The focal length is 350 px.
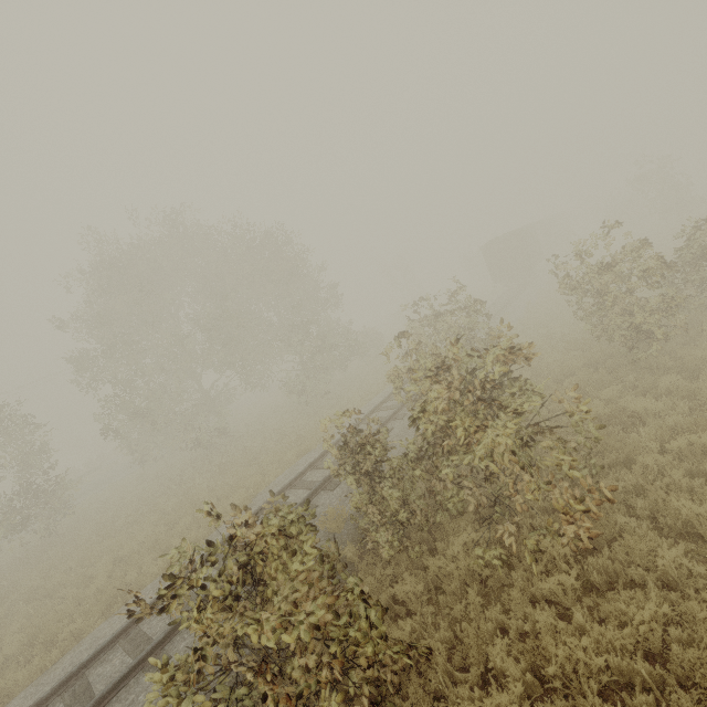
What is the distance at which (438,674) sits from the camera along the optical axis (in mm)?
4551

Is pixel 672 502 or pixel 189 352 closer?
pixel 672 502

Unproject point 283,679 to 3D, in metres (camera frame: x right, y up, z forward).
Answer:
(-0.91, -4.24, 4.59)

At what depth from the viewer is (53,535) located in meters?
18.8

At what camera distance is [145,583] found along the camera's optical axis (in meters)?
10.2

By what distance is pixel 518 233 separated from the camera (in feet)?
100

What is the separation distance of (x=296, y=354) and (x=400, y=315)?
27.8 m

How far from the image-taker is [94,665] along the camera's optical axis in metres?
7.20

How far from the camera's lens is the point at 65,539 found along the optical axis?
17703 millimetres

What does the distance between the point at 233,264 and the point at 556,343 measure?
17045mm

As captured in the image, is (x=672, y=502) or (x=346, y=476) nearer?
(x=672, y=502)

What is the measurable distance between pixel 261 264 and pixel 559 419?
18.2m

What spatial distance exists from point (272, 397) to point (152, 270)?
17815 mm

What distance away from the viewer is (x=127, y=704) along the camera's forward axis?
233 inches

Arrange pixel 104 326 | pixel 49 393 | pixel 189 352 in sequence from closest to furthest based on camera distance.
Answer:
pixel 104 326
pixel 189 352
pixel 49 393

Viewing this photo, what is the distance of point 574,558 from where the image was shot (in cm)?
588

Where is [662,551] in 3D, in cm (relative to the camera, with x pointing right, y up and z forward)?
(427, -274, 489)

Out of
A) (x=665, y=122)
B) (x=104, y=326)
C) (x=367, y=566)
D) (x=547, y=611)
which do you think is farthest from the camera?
(x=665, y=122)

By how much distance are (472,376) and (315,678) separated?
5458mm

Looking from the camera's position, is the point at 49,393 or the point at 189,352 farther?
the point at 49,393

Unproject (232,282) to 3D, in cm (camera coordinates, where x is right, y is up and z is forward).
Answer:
(-766, 451, 2239)
